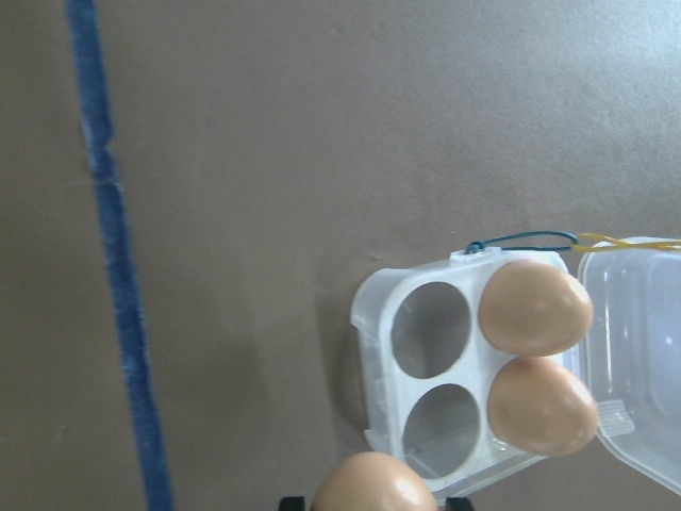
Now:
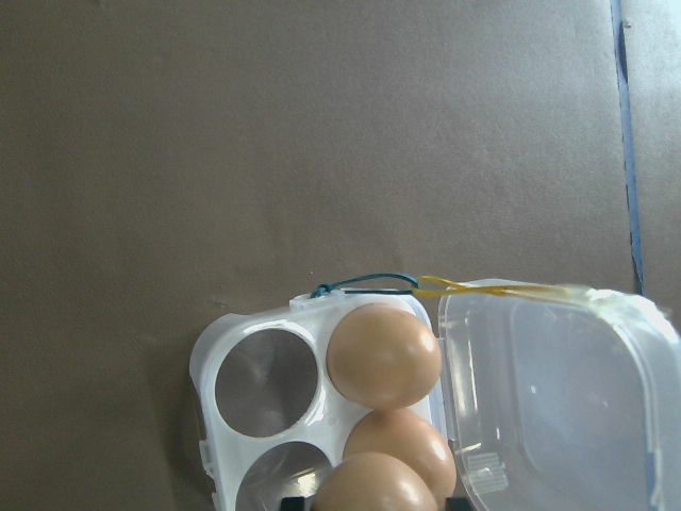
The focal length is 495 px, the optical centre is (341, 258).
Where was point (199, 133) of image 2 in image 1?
[363, 100]
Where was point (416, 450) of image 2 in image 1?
[563, 393]
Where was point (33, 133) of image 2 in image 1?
[230, 100]
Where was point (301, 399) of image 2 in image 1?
[448, 347]
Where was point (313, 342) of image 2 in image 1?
[468, 294]
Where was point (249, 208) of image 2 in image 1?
[402, 170]
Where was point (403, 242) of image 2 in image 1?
[531, 204]
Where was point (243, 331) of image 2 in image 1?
[411, 283]
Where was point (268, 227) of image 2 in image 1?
[418, 189]
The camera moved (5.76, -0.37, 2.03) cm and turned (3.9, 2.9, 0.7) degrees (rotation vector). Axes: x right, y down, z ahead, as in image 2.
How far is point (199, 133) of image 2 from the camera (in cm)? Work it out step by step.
In image 1: (363, 100)
Lens distortion: small
Corrected for the turn = (363, 100) rotated by (-3.9, -2.9, -0.7) degrees = (336, 136)
Disparity in x = 336 − 199 = 137 px
Pixels from centre = 336 − 341 = -5 px
Depth = (focal length × move right − pixels from centre × move ahead) / disparity = (495 × 5.76 − (-5) × 2.03) / 137 = (2851.2 − (-10.15)) / 137 = 2861.35 / 137 = 20.9 cm
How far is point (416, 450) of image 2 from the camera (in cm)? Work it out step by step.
In image 1: (563, 393)
Lens distortion: small
Corrected for the turn = (563, 393) rotated by (-3.9, -2.9, -0.7) degrees = (540, 424)
Disparity in x = 540 − 416 = 124 px
Pixels from centre = 540 − 341 = 199 px
Depth = (focal length × move right − pixels from centre × move ahead) / disparity = (495 × 5.76 − 199 × 2.03) / 124 = (2851.2 − 403.97) / 124 = 2447.23 / 124 = 19.7 cm
